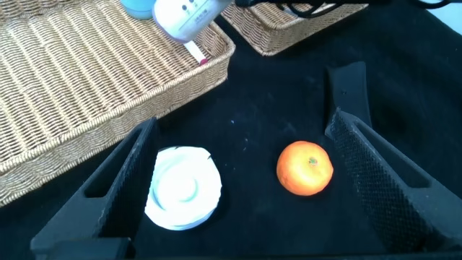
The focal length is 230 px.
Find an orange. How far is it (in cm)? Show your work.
Pixel: (304, 168)
Endpoints: (279, 156), (329, 181)
Apparent size = √((329 - 279)² + (181 - 156)²) = 56 px
True size ≈ 7.3 cm
Depth = focal length · true size / apparent size = 230 · 7.3 / 56 = 30.0 cm
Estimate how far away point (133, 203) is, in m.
0.09
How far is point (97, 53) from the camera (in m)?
0.38
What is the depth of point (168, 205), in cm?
27.4
